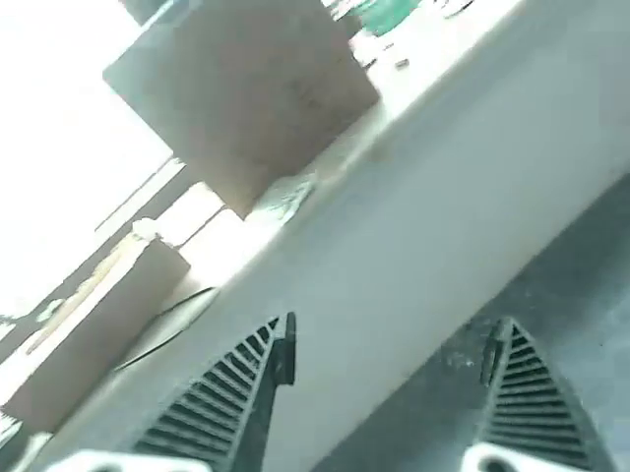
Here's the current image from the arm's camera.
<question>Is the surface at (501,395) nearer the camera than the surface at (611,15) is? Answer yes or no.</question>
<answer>Yes.</answer>
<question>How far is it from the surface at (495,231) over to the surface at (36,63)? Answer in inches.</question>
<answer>About 33.8 inches.</answer>
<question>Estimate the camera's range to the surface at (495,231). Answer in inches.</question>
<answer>About 19.0 inches.</answer>
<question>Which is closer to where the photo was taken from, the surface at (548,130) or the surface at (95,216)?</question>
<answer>The surface at (548,130).</answer>
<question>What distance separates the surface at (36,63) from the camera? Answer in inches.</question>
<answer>About 32.4 inches.</answer>
